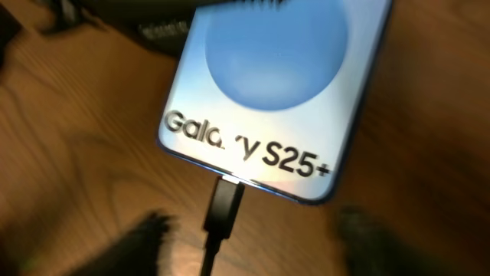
Query: What two moves in the plane perpendicular to the gripper's axis would put the TCP in line with the phone (millimetres)? A rough figure will do. Count right and down as positive.
Result: [8, -46]
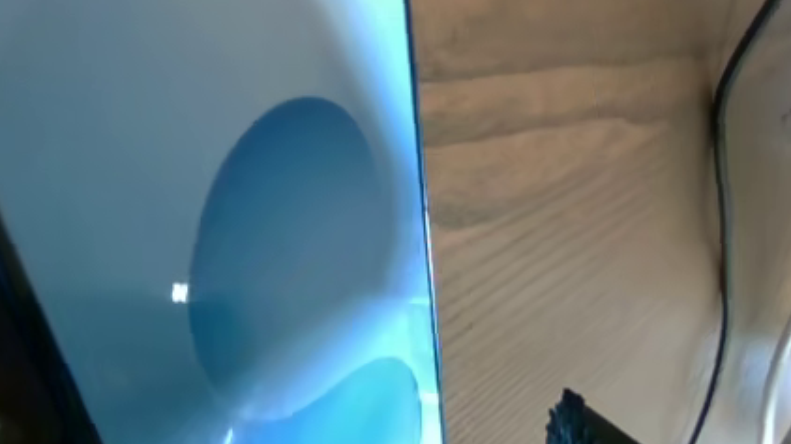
Query: What two moves in the plane perpendicular to the gripper's axis would put the TCP in line with the phone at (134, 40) (millimetres)? A rough figure will do. Positive means right and down.
Result: [-25, -60]
